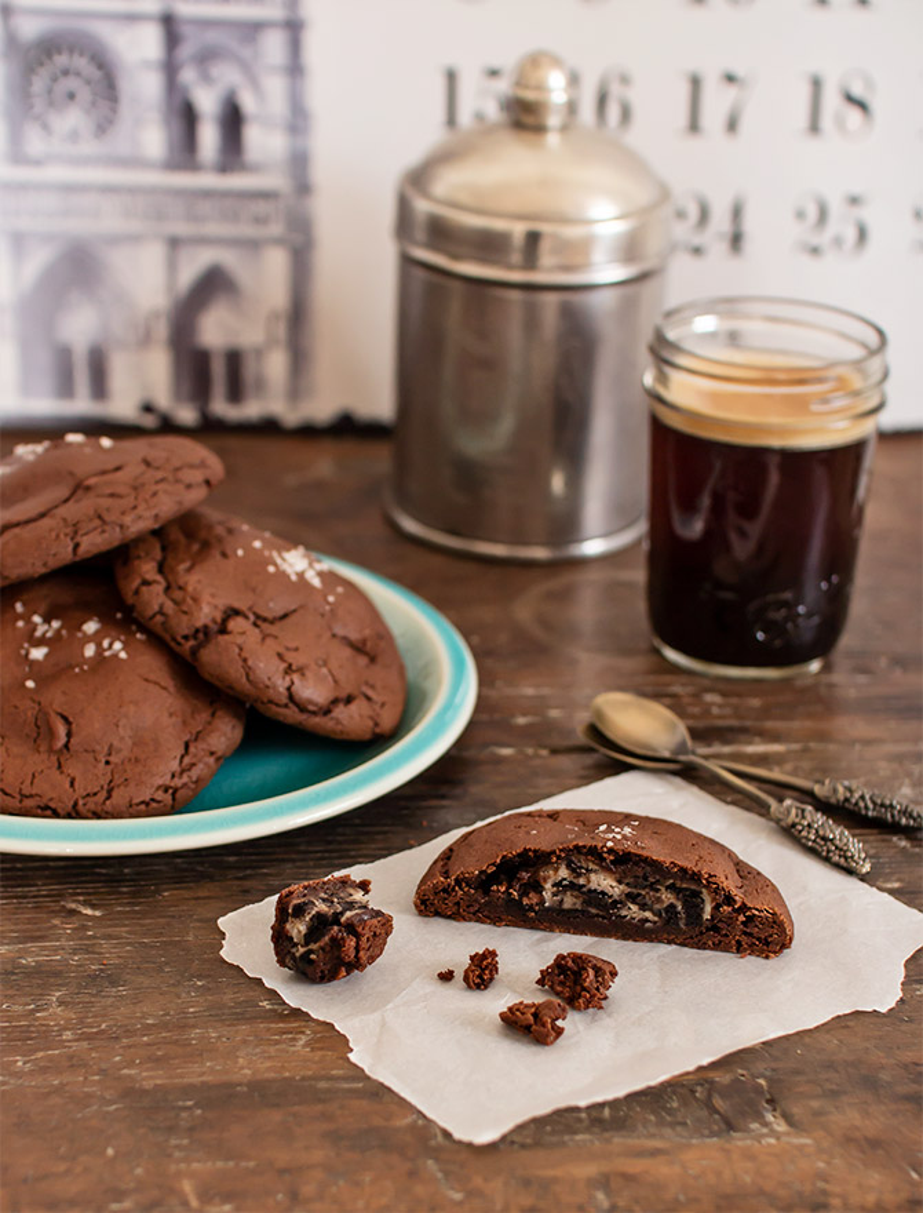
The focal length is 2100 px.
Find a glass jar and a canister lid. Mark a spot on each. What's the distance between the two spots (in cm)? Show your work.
Glass jar: pixel (756, 480), depth ≈ 55.8 cm
Canister lid: pixel (536, 195), depth ≈ 61.5 cm
Offset in the image plane ≈ 10.4 cm
Depth offset = 61.5 - 55.8 = 5.7 cm
Straight-line distance = sqrt(offset in the image plane^2 + depth offset^2) = sqrt(10.4^2 + 5.7^2) = 11.9 cm
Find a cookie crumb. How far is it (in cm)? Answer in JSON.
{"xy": [328, 928], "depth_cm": 44.3}
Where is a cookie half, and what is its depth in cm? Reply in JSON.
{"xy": [606, 881], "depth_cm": 46.4}
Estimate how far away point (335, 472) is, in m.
0.736
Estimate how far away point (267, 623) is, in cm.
50.7
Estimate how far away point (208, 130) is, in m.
0.719
